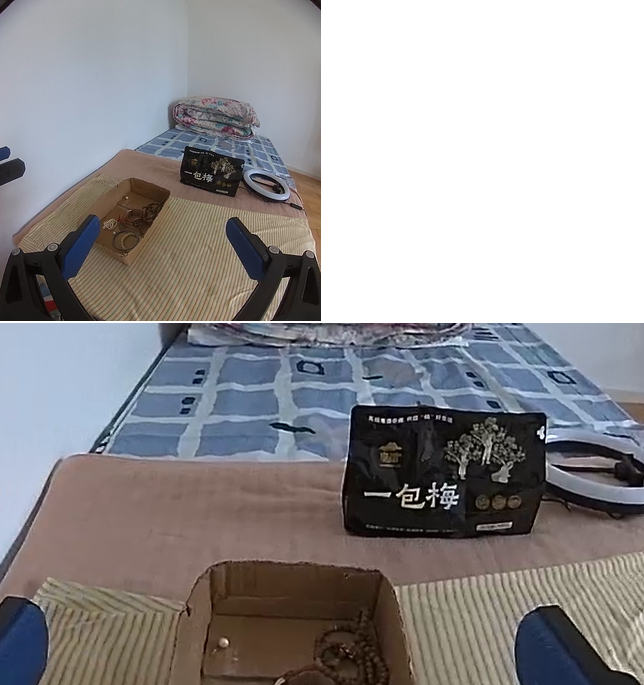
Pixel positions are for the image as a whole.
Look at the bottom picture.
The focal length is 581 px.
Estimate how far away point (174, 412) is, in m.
1.02
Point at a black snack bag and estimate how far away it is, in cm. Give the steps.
Position in the image: (443, 485)
Edges: (443, 537), (445, 407)
Span in the image = sqrt((445 - 443)**2 + (537 - 407)**2) = 130 px
Physical span ~ 15.0 cm
Depth = focal length * physical span / span in the image = 581 * 15.0 / 130 = 67.0 cm
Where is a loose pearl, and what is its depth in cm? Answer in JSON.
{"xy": [224, 644], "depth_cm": 48.9}
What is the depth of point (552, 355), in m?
1.37
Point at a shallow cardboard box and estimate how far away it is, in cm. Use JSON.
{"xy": [179, 678], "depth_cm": 40.9}
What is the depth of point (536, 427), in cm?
62.5
